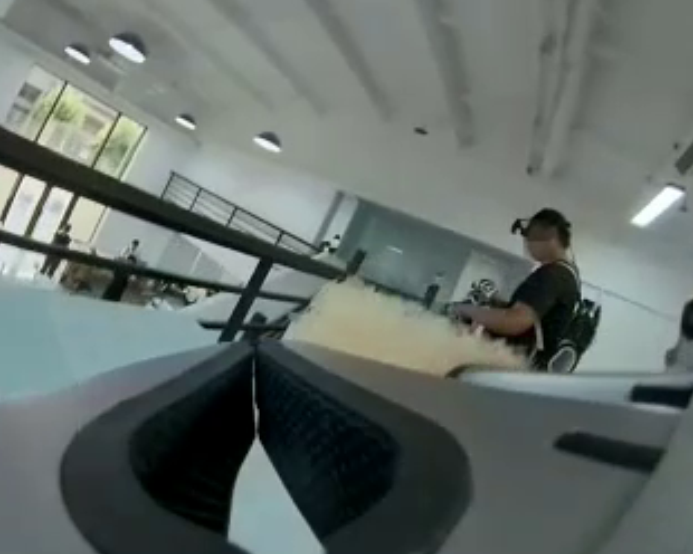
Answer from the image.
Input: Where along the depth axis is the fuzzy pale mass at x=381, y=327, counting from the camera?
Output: roughly 14 cm
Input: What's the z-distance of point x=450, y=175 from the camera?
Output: roughly 541 cm
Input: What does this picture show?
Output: A tilted view past a gripper's dark-lined jaws shows a fluffy cream-colored item, a person wearing headgear and a backpack, and a large white room with railings, ceiling lights and tall windows.
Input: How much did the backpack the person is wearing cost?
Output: Can't tell from the photo.
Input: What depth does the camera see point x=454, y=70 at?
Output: roughly 361 cm
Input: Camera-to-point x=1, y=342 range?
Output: roughly 35 cm
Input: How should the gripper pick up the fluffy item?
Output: Close the jaws gently around a good bunch of it and lift slowly, so it doesn't slip out or tear.
